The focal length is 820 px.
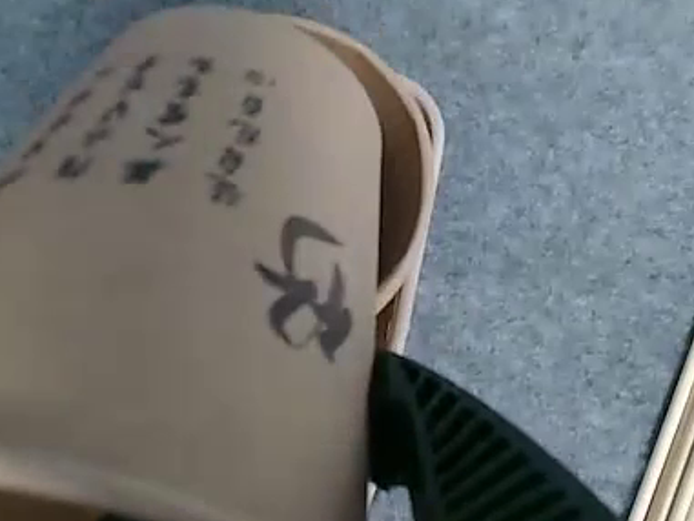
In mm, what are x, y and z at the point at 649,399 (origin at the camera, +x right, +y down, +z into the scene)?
(127, 59, 340)

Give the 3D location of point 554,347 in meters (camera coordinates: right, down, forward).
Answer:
(0.089, 0.037, 0.347)

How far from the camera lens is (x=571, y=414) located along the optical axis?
0.338 metres

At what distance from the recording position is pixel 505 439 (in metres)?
0.107

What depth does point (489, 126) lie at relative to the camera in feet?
1.240

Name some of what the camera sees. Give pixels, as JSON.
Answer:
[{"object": "brown paper cup", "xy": [135, 305]}]

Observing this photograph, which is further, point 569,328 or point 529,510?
point 569,328

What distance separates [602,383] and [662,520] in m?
0.057

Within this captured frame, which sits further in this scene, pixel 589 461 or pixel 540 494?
pixel 589 461

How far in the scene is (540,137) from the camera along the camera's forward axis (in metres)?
0.376

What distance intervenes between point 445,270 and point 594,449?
0.317 ft

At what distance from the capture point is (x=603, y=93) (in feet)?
1.251

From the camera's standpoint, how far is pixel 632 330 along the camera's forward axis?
348 millimetres

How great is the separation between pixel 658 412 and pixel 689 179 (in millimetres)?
109

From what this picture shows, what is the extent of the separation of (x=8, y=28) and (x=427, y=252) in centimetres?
22.4

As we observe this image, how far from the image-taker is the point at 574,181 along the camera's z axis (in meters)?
0.369

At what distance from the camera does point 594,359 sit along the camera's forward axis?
34.5 cm
